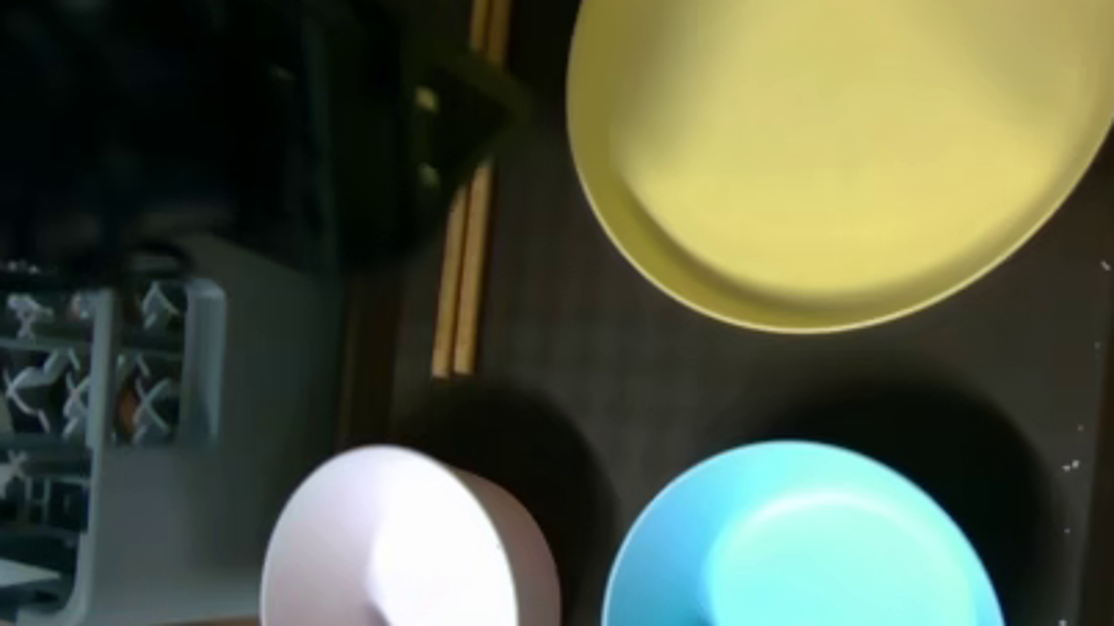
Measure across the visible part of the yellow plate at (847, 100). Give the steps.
Actual span ≈ 17.1 cm
Edge pixels: (572, 139), (1101, 139)
Span in the image = 1101 − 572 = 529 px
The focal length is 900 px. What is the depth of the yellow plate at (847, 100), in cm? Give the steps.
Distance = focal length × actual span ÷ span in the image = 900 × 17.1 ÷ 529 = 29.1 cm
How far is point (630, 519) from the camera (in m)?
0.33
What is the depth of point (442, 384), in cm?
36.5
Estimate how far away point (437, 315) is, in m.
0.37
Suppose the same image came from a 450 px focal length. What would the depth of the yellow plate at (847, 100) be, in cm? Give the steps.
Distance = focal length × actual span ÷ span in the image = 450 × 17.1 ÷ 529 = 14.5 cm
